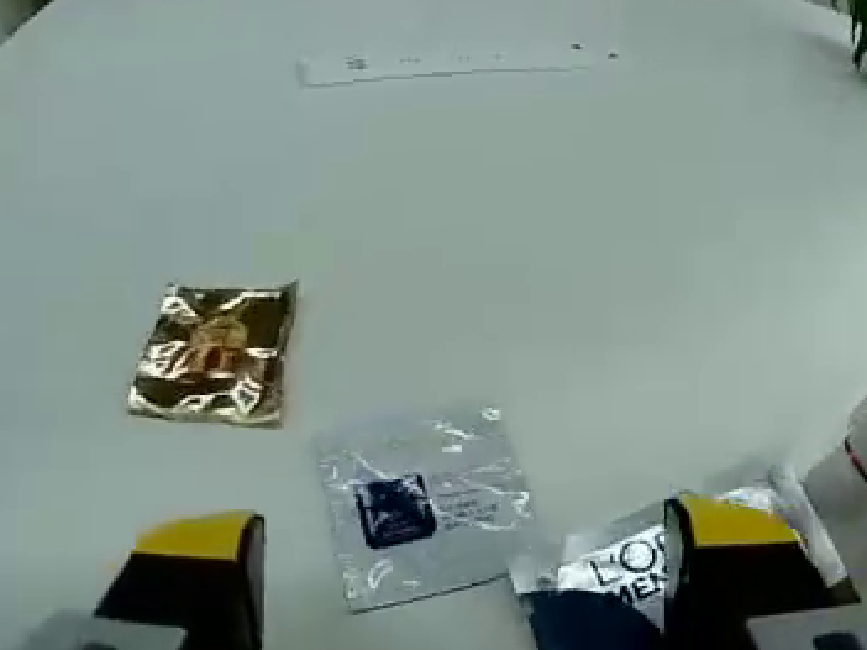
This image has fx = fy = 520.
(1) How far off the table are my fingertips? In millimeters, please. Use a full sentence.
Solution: The fingertips are 42 mm off the table.
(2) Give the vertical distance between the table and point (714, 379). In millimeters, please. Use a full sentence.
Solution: Measured up from the table, point (714, 379) is at 0 mm.
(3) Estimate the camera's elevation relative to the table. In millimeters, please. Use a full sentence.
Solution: The camera is 166 mm above the table.
